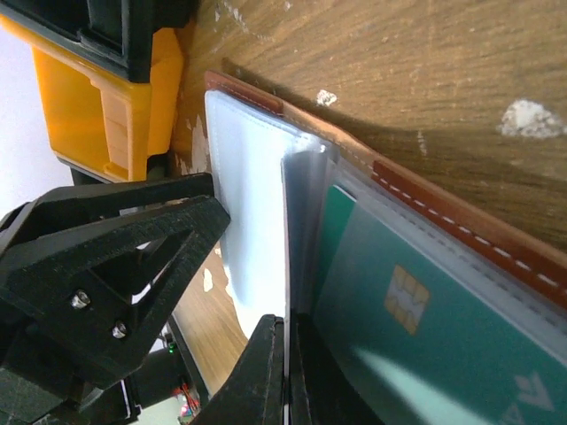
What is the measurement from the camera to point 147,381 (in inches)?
16.52

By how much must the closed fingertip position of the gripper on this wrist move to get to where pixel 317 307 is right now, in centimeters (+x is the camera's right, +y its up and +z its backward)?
(0.9, 0.5, -0.6)

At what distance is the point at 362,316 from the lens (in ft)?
0.27

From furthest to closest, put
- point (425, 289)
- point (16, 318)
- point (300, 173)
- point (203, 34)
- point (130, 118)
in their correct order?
point (130, 118) > point (203, 34) > point (16, 318) > point (300, 173) > point (425, 289)

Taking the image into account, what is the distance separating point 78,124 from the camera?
255 mm

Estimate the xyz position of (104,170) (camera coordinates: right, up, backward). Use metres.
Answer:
(-0.132, 0.032, -0.251)

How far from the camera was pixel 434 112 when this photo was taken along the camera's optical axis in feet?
0.20

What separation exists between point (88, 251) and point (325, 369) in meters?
0.10

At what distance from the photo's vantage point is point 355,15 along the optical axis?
0.242ft

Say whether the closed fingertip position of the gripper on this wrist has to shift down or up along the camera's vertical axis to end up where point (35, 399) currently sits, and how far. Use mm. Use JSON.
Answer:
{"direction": "down", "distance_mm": 33}

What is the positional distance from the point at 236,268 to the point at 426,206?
0.10 meters

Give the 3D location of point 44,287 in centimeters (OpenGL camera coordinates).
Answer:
(-8.2, -2.5, -11.7)

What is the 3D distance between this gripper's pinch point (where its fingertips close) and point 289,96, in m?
0.07

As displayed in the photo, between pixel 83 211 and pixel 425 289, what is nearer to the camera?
pixel 425 289

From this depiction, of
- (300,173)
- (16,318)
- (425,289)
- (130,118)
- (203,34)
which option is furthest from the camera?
(130,118)

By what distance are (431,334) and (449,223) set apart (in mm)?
22

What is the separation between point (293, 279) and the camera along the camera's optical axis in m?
0.10

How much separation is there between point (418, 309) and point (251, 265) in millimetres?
81

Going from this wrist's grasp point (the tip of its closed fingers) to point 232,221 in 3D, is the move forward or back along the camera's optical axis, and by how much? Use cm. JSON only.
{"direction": "forward", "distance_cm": 5.1}

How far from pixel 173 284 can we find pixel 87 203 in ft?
0.19

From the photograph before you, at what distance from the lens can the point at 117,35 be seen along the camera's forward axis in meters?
0.14

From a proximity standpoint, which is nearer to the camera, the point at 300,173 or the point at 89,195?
the point at 300,173

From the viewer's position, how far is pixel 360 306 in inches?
3.27

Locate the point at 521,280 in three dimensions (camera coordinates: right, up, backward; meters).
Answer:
(0.036, -0.010, -0.052)

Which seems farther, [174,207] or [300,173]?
[174,207]

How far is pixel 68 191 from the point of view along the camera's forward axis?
162 mm

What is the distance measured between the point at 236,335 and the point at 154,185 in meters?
0.11
